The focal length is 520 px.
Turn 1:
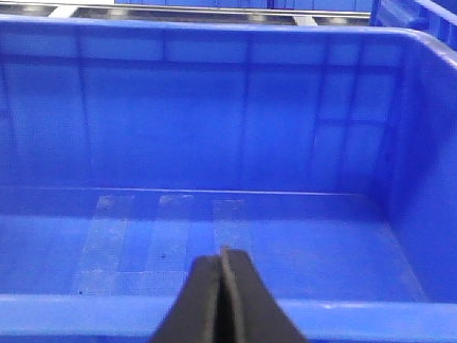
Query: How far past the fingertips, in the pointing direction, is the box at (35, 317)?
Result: Approx. 2.4 cm.
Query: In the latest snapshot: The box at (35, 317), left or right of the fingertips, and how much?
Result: 5.2 cm left to line up with the box at (35, 317).
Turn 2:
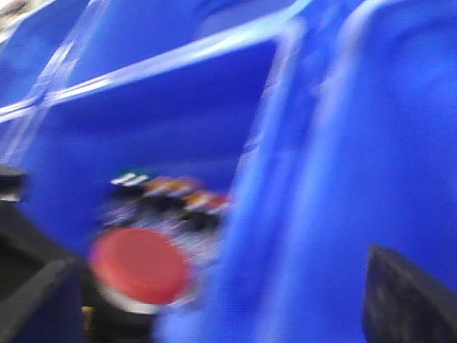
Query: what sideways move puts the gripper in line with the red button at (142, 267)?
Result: Around 2.7 cm left.
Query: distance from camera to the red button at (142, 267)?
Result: It's about 18.3 cm away.
